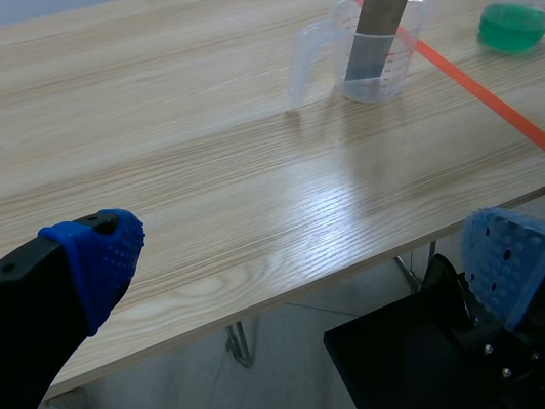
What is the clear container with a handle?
a measuring cup
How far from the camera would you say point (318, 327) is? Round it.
105 centimetres from the camera.
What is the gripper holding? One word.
nothing
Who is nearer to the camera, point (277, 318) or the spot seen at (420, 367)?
The closer one is the spot seen at (420, 367).
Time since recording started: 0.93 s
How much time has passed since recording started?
0.93 s
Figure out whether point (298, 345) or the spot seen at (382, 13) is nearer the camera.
The spot seen at (382, 13).
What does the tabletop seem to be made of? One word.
wood
